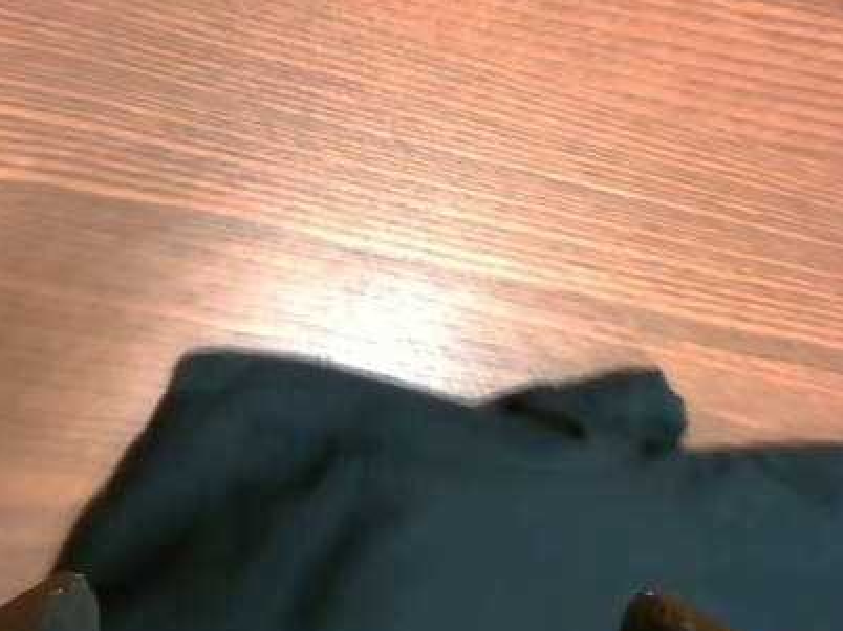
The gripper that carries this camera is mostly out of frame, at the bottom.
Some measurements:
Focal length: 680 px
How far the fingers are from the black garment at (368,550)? 140 mm
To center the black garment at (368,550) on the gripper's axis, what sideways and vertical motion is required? right: 2 mm, down: 85 mm
